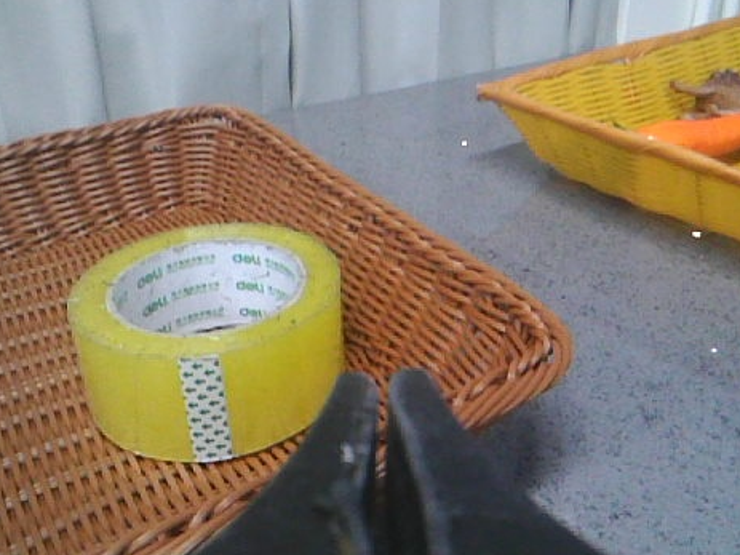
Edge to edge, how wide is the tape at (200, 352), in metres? 0.102 m or so.
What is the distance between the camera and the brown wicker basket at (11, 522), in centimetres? Approximately 28.4 cm.
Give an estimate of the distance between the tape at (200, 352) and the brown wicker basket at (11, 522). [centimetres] Around 9.1 cm, point to point.
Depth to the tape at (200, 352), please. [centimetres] Its depth is about 28.0 cm.
